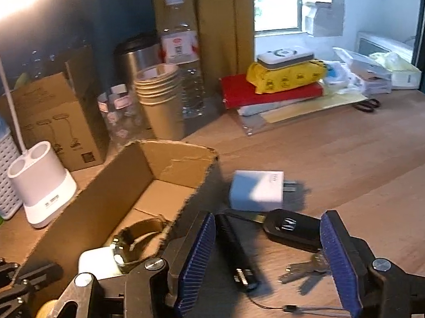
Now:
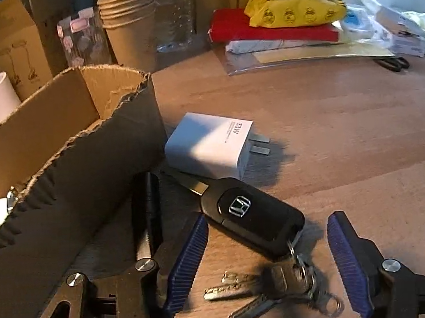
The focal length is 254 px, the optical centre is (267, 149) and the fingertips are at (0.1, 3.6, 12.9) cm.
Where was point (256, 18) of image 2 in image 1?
[260, 87]
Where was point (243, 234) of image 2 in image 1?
[296, 240]
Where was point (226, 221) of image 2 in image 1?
[283, 234]
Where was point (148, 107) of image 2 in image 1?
[217, 171]
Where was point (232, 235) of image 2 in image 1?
[288, 242]
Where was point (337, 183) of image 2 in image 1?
[341, 202]
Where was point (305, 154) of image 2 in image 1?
[318, 187]
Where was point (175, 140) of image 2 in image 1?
[236, 191]
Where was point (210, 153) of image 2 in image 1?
[262, 196]
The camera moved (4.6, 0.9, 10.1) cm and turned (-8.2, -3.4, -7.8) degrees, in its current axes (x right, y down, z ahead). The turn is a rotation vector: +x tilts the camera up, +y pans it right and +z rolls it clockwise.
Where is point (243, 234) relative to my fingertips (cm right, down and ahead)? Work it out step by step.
In image 1: (296, 240)
Lens distortion: small
With the camera's turn undone = (296, 240) rotated by (8.2, 3.4, 7.8) degrees = (300, 205)
Shift in x = 300 − 243 = 57 px
Pixels from centre = 300 − 267 = 33 px
Depth = (focal length × move right − pixels from centre × move ahead) / shift = (254 × 4.6 − 33 × 10.1) / 57 = (1168.4 − 333.3) / 57 = 835.1 / 57 = 14.7 cm
Right of the camera ≈ -1.4 cm
Down from the camera ≈ 5.2 cm
From the fingertips = (right, down, depth) − fingertips = (-1.4, 5.2, 14.7) − (0.1, 3.6, 12.9) = (-1.5, 1.6, 1.8) cm
Between the fingers? no
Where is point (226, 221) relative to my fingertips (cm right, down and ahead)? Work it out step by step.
In image 1: (283, 234)
Lens distortion: small
With the camera's turn undone = (283, 234) rotated by (8.2, 3.4, 7.8) degrees = (288, 198)
Shift in x = 288 − 226 = 62 px
Pixels from centre = 288 − 267 = 21 px
Depth = (focal length × move right − pixels from centre × move ahead) / shift = (254 × 4.6 − 21 × 10.1) / 62 = (1168.4 − 212.1) / 62 = 956.3 / 62 = 15.4 cm
Right of the camera ≈ -2.6 cm
Down from the camera ≈ 4.6 cm
From the fingertips = (right, down, depth) − fingertips = (-2.6, 4.6, 15.4) − (0.1, 3.6, 12.9) = (-2.7, 1.0, 2.5) cm
Between the fingers? no
